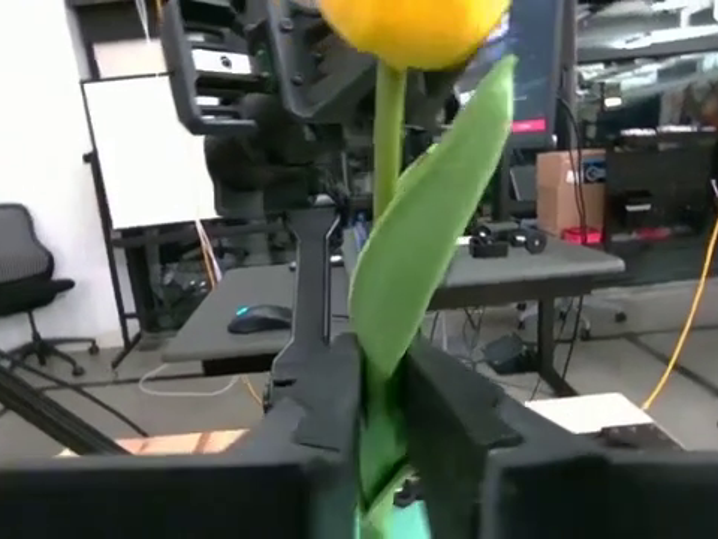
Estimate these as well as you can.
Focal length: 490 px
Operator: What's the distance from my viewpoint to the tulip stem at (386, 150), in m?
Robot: 0.094 m, roughly.
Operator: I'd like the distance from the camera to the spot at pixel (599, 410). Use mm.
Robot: Somewhere near 630 mm.
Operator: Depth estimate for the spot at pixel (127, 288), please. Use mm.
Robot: The depth is 3289 mm.
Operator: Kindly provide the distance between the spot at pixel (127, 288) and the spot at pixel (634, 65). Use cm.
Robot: roughly 382.2 cm
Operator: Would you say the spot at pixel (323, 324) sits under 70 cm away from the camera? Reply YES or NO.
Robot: YES
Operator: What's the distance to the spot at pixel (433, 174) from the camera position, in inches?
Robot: Estimated at 3.3 in.
